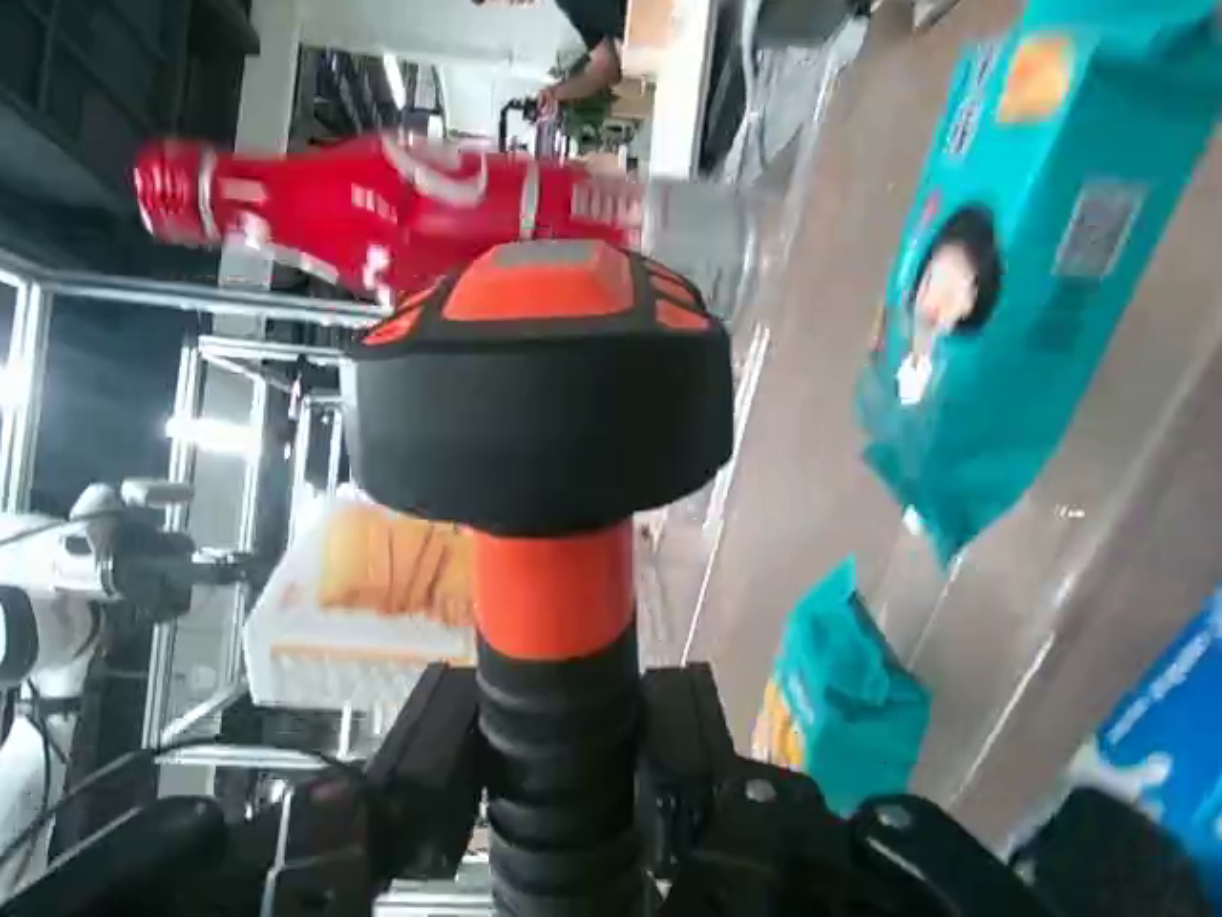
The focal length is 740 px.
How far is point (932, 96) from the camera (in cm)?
42.0
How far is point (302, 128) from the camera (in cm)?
603.9
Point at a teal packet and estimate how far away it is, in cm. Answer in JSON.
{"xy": [1075, 128], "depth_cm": 13.1}
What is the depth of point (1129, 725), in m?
0.154
